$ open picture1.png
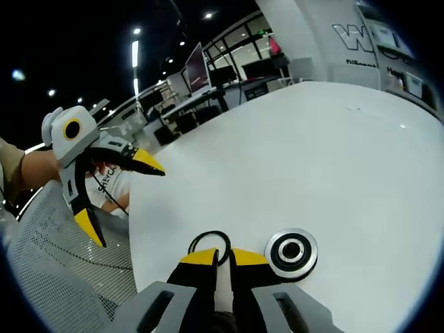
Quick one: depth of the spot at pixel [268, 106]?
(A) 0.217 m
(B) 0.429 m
B
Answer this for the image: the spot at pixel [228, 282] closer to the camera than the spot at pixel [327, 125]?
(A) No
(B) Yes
B
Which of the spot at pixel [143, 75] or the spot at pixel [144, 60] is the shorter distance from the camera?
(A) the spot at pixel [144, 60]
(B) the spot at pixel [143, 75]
A
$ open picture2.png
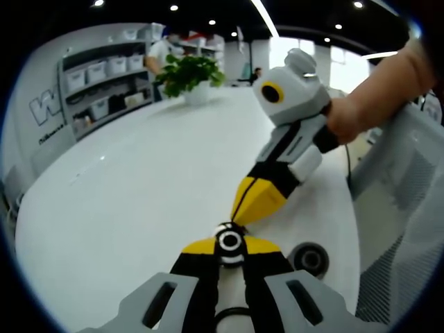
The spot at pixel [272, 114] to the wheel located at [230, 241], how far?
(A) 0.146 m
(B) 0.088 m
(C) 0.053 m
A
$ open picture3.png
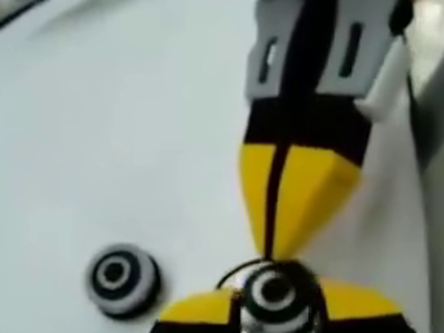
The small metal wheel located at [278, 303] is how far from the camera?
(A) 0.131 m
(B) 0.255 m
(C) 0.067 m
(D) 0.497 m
A
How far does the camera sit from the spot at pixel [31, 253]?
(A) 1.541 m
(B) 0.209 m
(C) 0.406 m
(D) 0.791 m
B
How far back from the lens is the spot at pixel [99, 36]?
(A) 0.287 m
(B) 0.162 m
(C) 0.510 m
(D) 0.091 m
C
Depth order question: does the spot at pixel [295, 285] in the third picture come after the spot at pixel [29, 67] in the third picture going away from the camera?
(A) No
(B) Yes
A
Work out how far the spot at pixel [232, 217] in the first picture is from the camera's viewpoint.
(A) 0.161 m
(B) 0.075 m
A
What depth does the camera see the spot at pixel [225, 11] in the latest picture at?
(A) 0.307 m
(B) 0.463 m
B
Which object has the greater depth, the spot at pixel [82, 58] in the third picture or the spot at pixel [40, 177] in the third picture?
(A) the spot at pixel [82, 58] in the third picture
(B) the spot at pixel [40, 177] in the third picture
A
